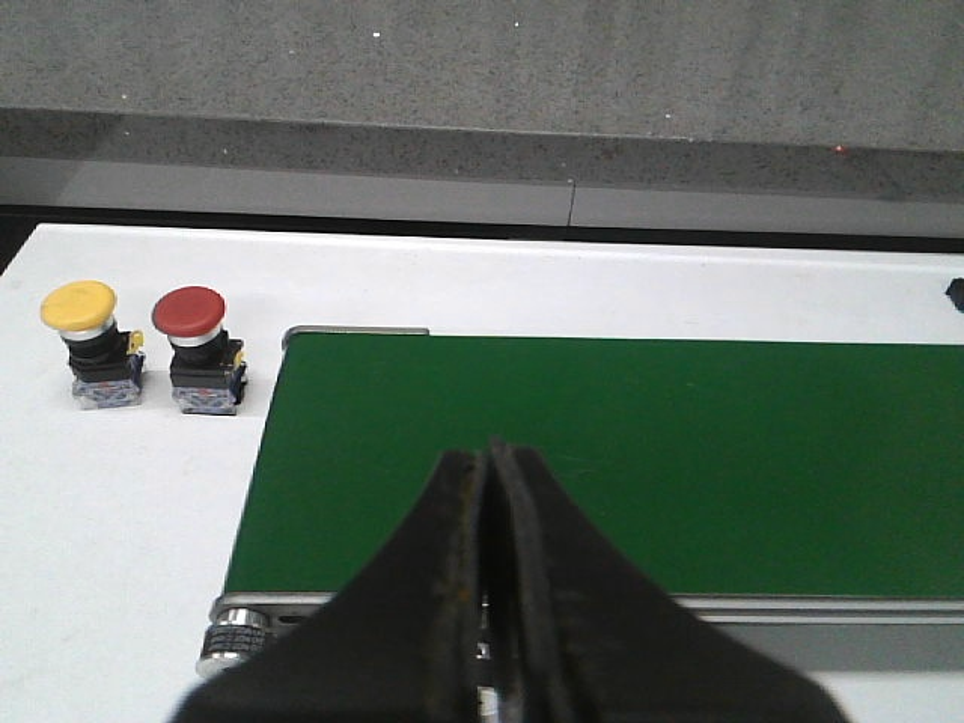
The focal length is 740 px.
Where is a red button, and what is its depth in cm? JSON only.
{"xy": [189, 312], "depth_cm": 40.6}
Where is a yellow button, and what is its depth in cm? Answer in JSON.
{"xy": [82, 305], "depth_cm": 40.7}
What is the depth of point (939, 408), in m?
0.38
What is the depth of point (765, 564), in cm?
31.4
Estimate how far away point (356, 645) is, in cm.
6.4
